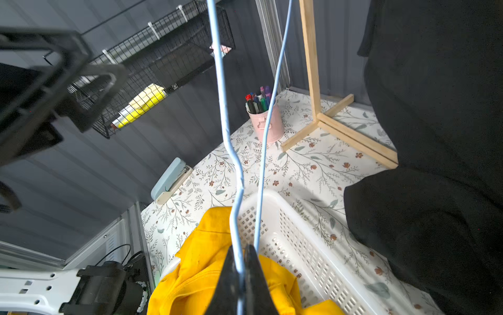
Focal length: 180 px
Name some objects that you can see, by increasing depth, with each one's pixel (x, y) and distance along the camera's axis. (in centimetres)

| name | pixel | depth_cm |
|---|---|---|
| yellow cloth | [189, 289] | 25.5 |
| white plastic basket | [286, 239] | 35.9 |
| wooden stand | [387, 157] | 37.8 |
| pink pen holder | [276, 131] | 54.2 |
| blue stapler | [178, 171] | 58.6 |

